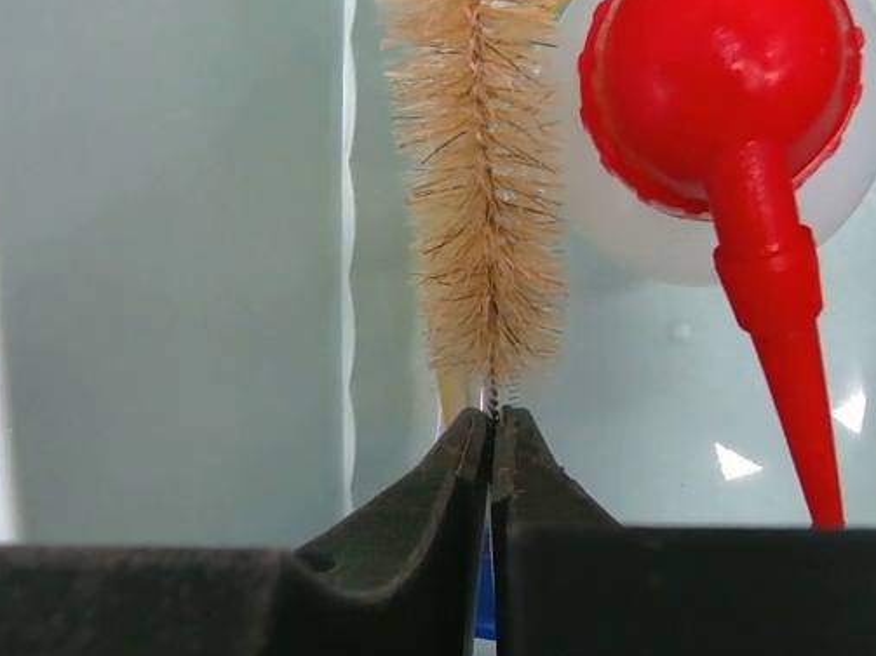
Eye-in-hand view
Operator: How far do I need to slide sideways to line up with the red cap? Use centimeters.
Robot: I need to move sideways to line up with the red cap, and the move is 2.7 centimetres right.
Operator: How far does the camera sit from the red cap? Use centimeters.
Robot: Measured from the camera, the red cap is 7.5 centimetres away.
